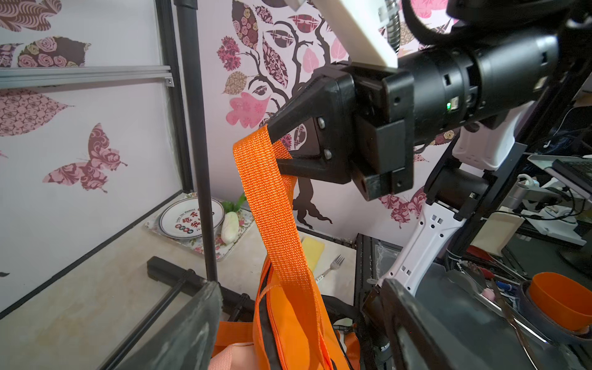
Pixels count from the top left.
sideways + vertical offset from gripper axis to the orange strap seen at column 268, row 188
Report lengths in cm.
2.1 centimetres to the left and 1.7 centimetres up
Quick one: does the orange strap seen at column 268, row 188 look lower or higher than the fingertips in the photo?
higher
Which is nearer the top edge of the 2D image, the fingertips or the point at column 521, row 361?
the fingertips
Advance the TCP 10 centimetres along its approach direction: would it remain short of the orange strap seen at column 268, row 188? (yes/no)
no
